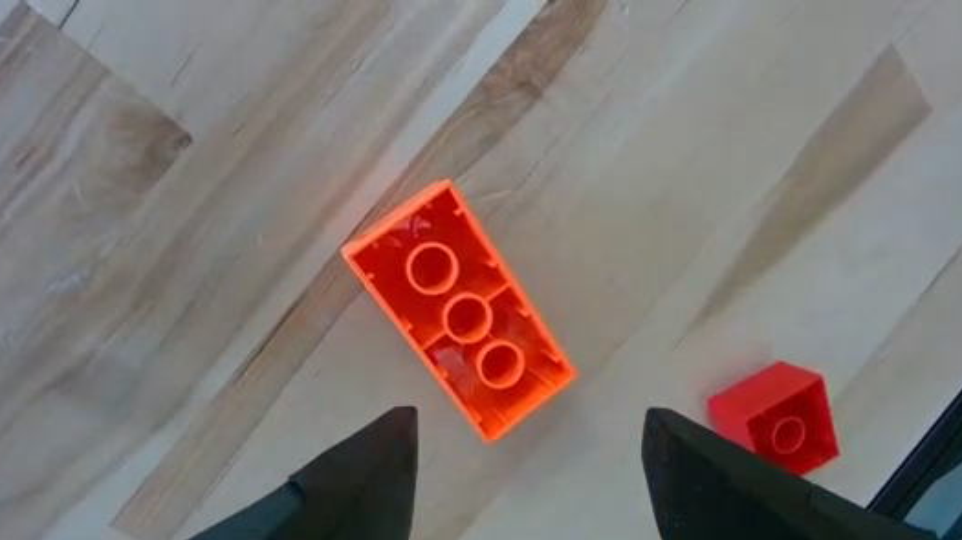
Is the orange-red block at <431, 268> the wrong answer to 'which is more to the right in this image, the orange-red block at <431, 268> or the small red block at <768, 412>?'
yes
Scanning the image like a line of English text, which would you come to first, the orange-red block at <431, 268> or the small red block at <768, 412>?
the orange-red block
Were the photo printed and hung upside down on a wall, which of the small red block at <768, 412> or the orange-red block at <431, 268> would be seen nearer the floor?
the orange-red block
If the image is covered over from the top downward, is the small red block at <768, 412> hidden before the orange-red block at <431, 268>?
no
